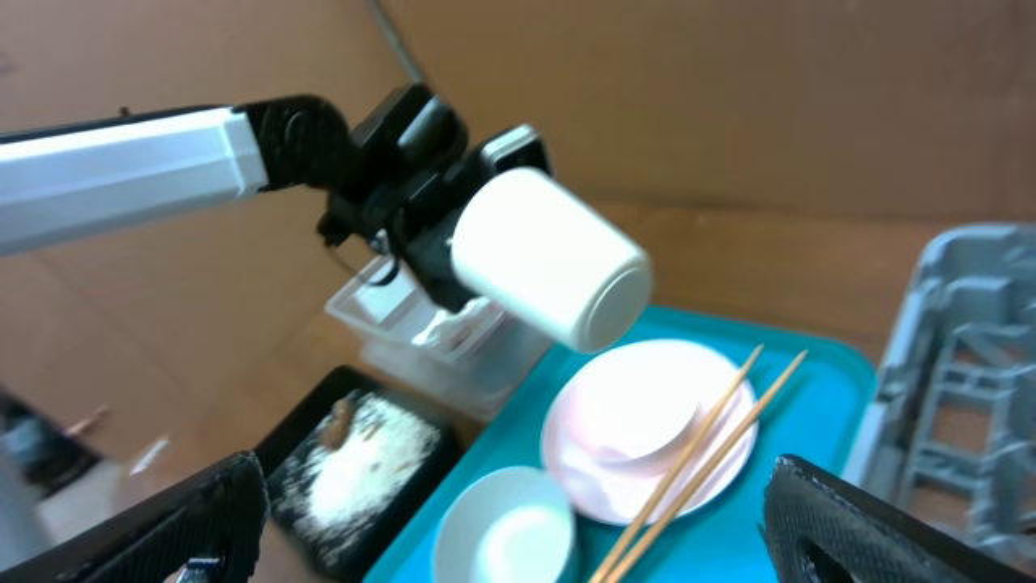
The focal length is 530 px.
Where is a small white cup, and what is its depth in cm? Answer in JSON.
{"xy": [541, 256], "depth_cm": 24.1}
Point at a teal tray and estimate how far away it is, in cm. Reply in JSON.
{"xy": [709, 549], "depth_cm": 36.9}
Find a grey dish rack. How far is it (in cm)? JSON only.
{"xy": [944, 460], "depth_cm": 33.4}
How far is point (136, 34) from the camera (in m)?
0.762
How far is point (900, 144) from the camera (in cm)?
48.3
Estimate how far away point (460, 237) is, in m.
0.269
